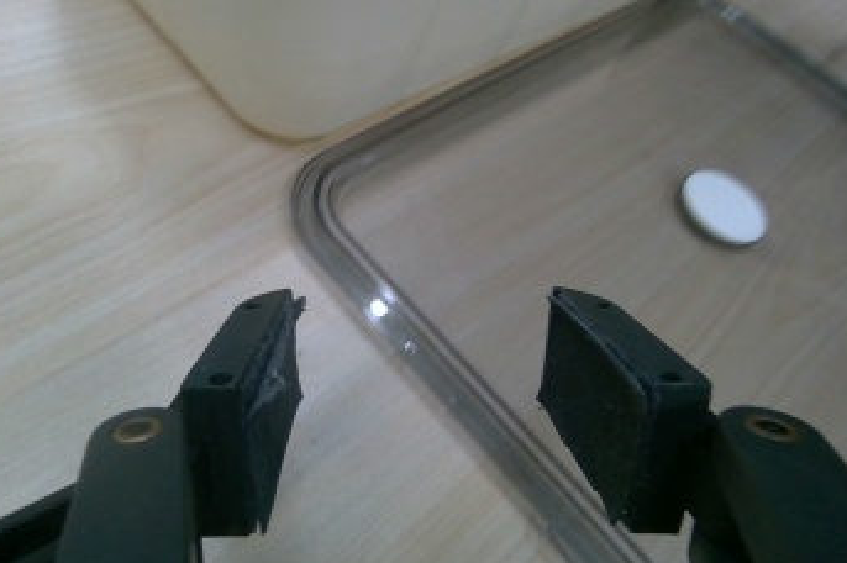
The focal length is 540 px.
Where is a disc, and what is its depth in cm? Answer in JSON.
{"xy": [722, 208], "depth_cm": 21.3}
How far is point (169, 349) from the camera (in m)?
0.143
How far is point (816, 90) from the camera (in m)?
0.289
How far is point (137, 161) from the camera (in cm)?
16.9
